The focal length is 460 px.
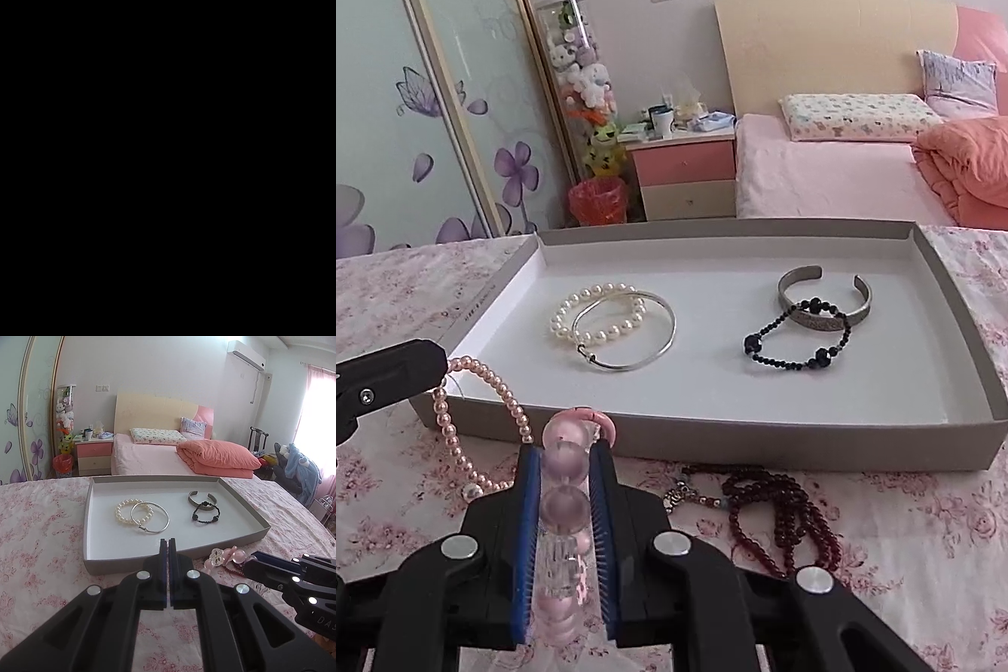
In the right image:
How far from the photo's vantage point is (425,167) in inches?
49.80

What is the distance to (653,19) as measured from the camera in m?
1.808

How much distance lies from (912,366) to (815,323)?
0.069 meters

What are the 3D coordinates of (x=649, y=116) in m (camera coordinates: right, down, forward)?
(-0.067, -1.058, 2.088)

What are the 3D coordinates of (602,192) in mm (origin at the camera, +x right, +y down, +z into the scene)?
(-302, -666, 2070)

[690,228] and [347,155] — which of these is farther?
[347,155]

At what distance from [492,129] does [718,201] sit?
99.0cm

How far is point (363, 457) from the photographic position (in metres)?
0.239

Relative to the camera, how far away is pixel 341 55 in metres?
0.862

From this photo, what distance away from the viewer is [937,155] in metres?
1.175

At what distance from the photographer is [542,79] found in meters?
1.975

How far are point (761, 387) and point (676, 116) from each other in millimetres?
1970

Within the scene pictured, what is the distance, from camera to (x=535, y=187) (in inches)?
76.35

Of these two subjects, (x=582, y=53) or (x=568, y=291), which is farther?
(x=582, y=53)

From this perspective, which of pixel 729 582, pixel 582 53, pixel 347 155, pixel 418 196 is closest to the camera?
pixel 729 582

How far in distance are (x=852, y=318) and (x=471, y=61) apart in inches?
69.46

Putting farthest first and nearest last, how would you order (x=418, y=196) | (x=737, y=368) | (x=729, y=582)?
(x=418, y=196), (x=737, y=368), (x=729, y=582)

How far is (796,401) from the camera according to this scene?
9.66 inches

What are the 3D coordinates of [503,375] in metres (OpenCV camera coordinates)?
(-0.110, 0.027, 0.291)

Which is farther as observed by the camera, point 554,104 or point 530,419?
point 554,104

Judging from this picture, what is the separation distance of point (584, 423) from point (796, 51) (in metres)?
2.155

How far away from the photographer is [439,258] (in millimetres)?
481

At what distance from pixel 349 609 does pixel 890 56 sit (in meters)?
2.333
